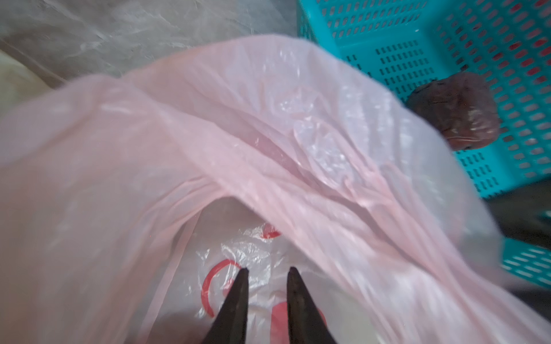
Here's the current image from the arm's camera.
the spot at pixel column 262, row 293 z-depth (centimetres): 18.6
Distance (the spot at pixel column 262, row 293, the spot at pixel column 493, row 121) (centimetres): 26.6
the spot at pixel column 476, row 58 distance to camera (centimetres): 25.1
